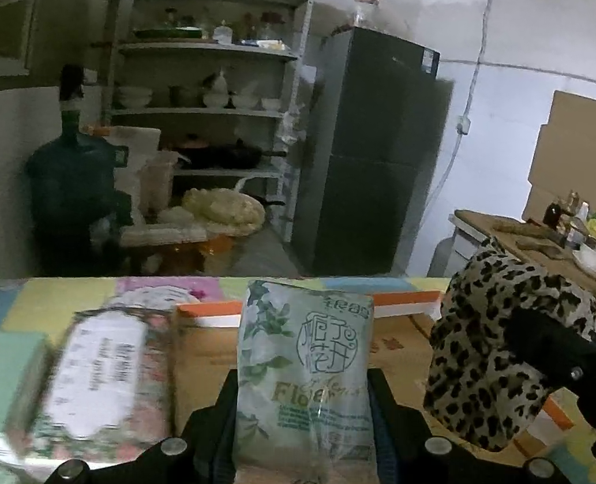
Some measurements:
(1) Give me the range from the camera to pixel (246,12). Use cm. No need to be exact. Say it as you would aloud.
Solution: one hundred eighty-four centimetres
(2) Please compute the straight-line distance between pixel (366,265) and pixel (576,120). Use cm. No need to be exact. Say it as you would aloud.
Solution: one hundred fifty-five centimetres
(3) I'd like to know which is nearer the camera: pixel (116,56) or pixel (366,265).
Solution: pixel (116,56)
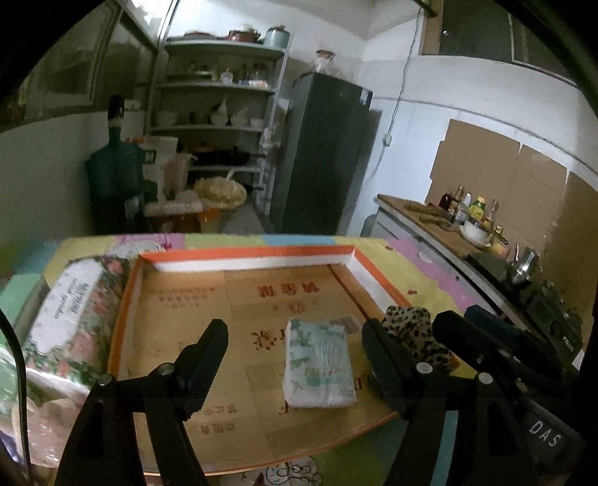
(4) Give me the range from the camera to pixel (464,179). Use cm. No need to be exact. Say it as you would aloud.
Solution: one hundred eight centimetres
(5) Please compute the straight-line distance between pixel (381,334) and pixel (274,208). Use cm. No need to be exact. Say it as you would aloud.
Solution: two hundred nine centimetres
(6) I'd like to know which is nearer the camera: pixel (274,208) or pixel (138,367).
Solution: pixel (138,367)
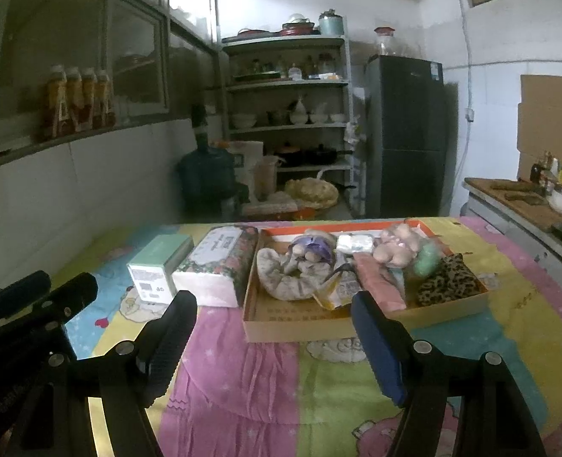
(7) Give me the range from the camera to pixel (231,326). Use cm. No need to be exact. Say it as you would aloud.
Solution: twenty-nine centimetres
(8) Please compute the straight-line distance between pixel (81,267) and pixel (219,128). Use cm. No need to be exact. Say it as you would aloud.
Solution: one hundred sixty-five centimetres
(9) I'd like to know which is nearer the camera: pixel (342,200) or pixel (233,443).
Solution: pixel (233,443)
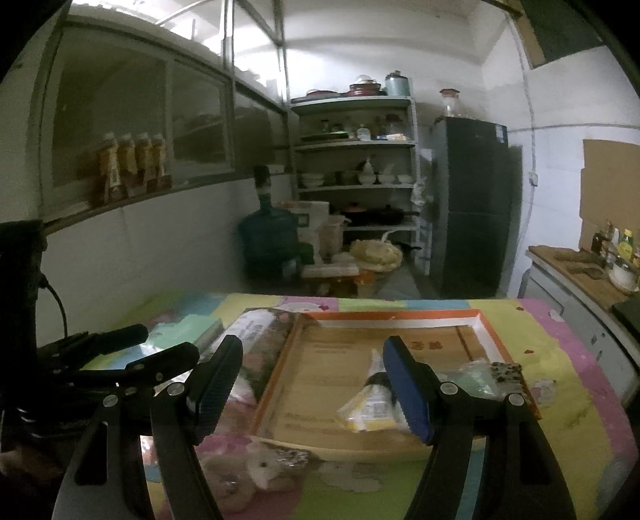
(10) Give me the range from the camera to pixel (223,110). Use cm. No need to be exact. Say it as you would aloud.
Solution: one hundred two centimetres
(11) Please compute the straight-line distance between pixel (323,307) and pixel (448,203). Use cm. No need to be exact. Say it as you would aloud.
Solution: one hundred fifty-seven centimetres
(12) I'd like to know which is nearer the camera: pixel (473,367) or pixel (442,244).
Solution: pixel (473,367)
